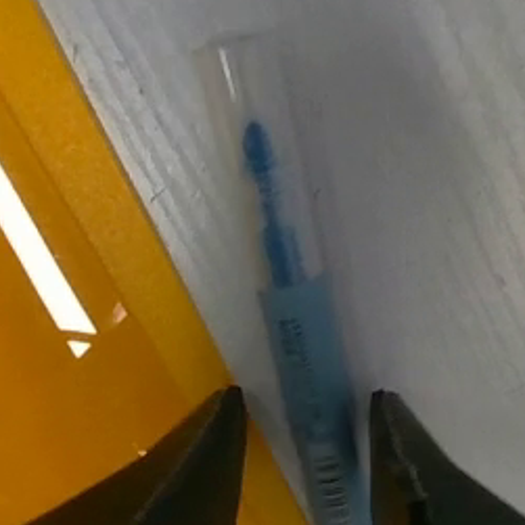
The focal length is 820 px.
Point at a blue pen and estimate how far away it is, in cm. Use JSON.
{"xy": [243, 82], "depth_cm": 12.9}
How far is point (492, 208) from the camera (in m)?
0.137
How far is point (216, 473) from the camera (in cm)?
12.1
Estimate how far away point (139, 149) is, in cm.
13.2
